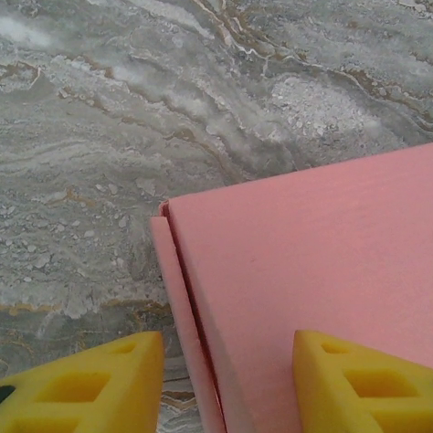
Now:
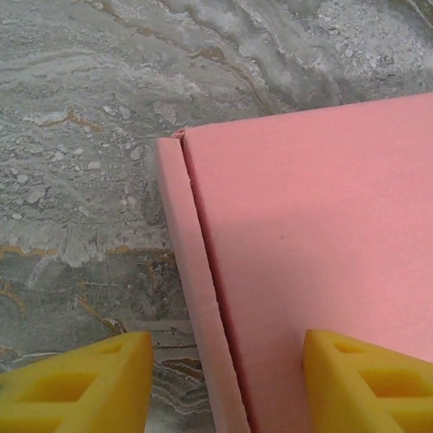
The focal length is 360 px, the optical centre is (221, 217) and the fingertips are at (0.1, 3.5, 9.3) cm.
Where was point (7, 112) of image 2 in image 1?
[19, 195]
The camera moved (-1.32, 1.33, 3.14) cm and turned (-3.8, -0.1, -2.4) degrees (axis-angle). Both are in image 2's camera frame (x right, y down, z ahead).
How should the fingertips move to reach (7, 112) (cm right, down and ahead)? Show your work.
Match in image 1: (19, 195)
Lens distortion: small
With the camera's turn undone = (19, 195) rotated by (3.8, 0.1, 2.4) degrees = (20, 162)
Shift in y = 162 - 112 = 50 px
Pixels from centre = 162 - 217 = -55 px
Depth = (focal length × move down - pixels from centre × move ahead) / shift = (360 × 1.33 - (-55) × 3.14) / 50 = (478.8 - (-172.7)) / 50 = 651.5 / 50 = 13.0 cm
Right of the camera = (x - centre x) × depth / focal length = (7 - 221) × 13.0 / 360 = -7.7 cm
Down from the camera = (y - centre y) × depth / focal length = (112 - 217) × 13.0 / 360 = -3.8 cm
Offset = (right, down, depth) - fingertips = (-7.7, -3.8, 13.0) - (0.1, 3.5, 9.3) = (-7.8, -7.3, 3.7) cm
Would the fingertips close on that exact spot? no
